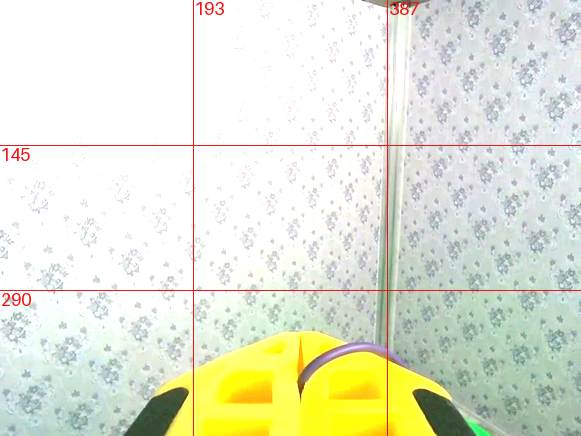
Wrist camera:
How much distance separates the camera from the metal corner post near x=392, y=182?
Looks like 0.949 m.
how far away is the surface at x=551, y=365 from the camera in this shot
It's about 0.721 m away.
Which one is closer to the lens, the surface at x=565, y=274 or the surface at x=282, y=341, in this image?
Should be the surface at x=282, y=341.
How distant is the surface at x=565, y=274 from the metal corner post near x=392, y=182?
~0.428 m
